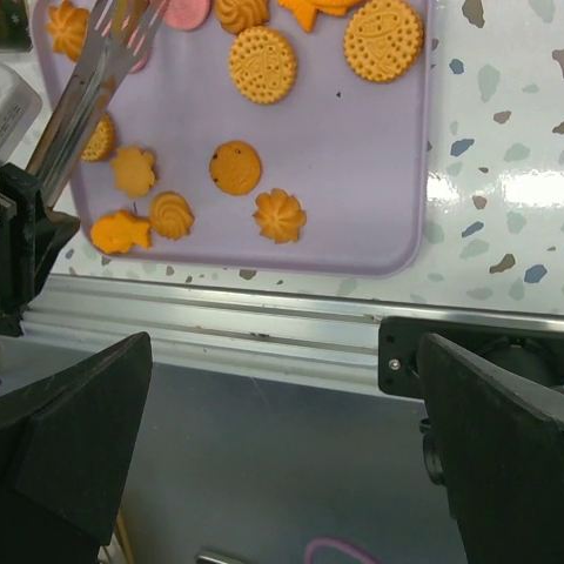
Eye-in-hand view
Question: Would you say the lilac tray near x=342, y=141 is left or right of the gripper?
A) left B) right
Answer: B) right

Question: Along the approach vector, what's the offset from the TCP to the lilac tray?
A) 9.5 cm B) 20.7 cm
Answer: B) 20.7 cm

